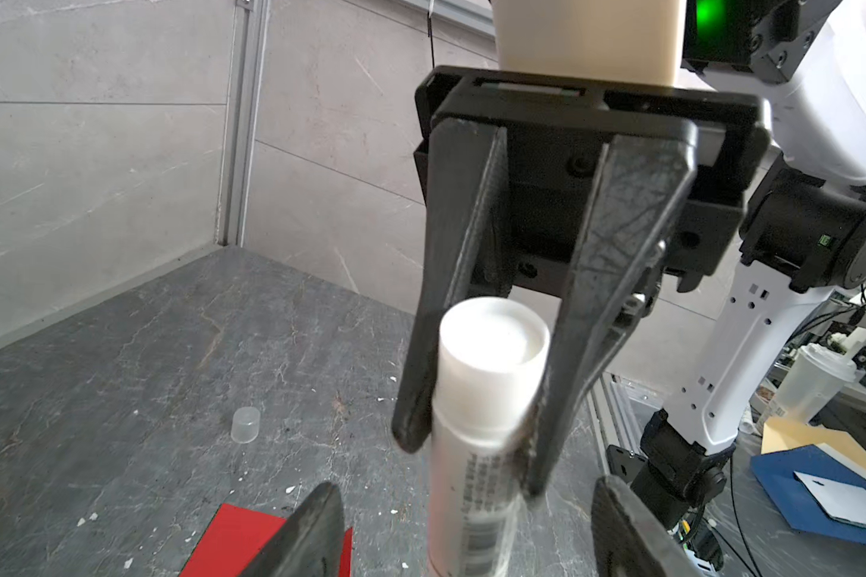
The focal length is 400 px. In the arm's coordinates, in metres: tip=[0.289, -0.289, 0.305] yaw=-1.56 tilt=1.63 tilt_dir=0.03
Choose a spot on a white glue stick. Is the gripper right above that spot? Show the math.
White glue stick: pixel (475, 435)
Spot straight below the gripper: (465, 509)
Gap right in the picture ~ -0.005 m (measured parallel to the ground, though from here the point appears right of the landing spot)
Gap up in the picture ~ -0.003 m
Picture right, in the arm's axes = (cos(yaw), sin(yaw)) = (cos(-1.56), sin(-1.56)) = (0.011, -1.000)
Picture up, in the arm's axes = (-sin(yaw), cos(yaw)) = (1.000, 0.011)
Move = gap right * picture right + gap up * picture up = -0.005 * (0.011, -1.000) + (-0.003) * (1.000, 0.011) = (-0.003, 0.005) m
Goal = tip + move = (0.289, -0.289) + (-0.003, 0.005) = (0.286, -0.284) m
Distance to move = sqrt((-0.003)**2 + 0.005**2) = 0.006 m
Lined up (within 0.02 m)? 0.006 < 0.02, so yes
